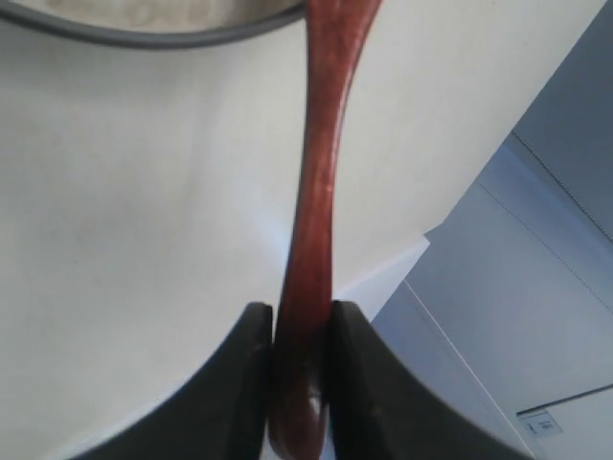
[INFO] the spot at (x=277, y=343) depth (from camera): 10.6cm
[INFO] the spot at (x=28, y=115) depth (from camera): 16.4cm
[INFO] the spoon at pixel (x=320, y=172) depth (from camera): 10.2cm
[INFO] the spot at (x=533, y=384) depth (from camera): 111.5cm
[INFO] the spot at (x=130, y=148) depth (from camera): 20.4cm
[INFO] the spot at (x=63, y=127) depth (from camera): 17.6cm
